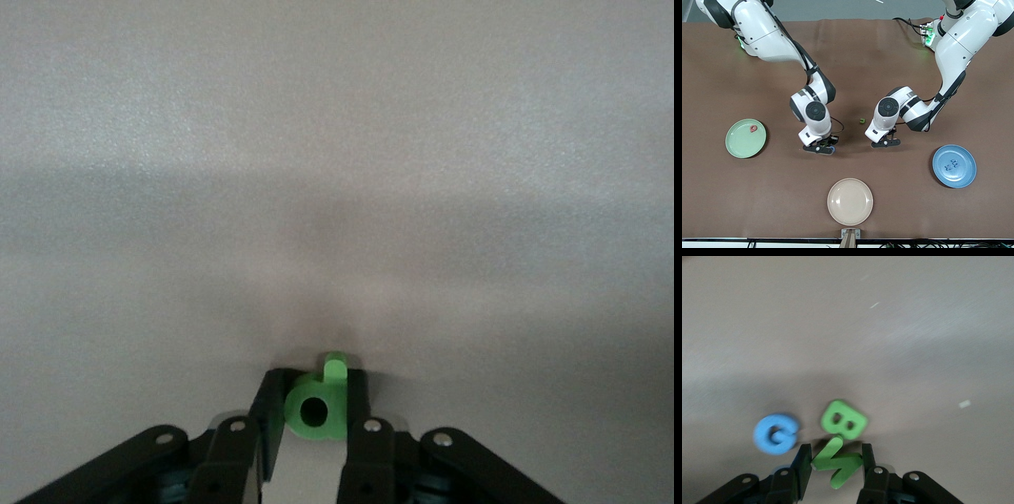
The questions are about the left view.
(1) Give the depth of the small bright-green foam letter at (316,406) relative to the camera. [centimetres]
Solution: Roughly 15.4 cm.
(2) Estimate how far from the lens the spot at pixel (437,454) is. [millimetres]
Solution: Roughly 105 mm.
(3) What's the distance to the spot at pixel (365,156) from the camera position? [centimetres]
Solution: Roughly 14.1 cm.
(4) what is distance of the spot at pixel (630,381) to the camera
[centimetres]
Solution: Roughly 15.2 cm.
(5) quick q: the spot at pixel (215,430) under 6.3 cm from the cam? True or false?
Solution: False.
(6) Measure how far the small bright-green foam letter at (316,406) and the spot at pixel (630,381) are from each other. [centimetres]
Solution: Roughly 11.8 cm.
